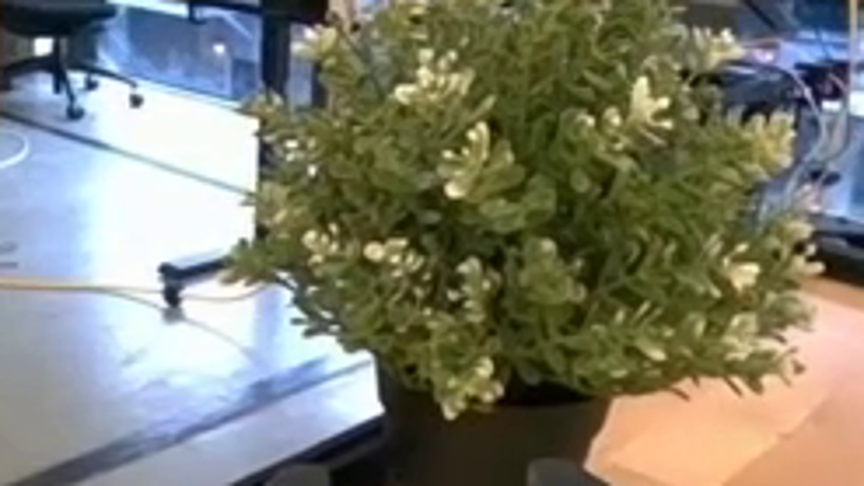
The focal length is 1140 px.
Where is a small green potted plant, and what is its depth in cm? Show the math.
Pixel: (522, 236)
Opposite edges: (350, 348), (718, 88)
Span in the image = sqrt((718 - 350)**2 + (348 - 88)**2) = 451 px
Physical span ~ 13.7 cm
Depth = focal length * physical span / span in the image = 1140 * 13.7 / 451 = 34.6 cm
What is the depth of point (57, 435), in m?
2.177
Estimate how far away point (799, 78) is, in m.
2.021
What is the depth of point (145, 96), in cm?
409.3
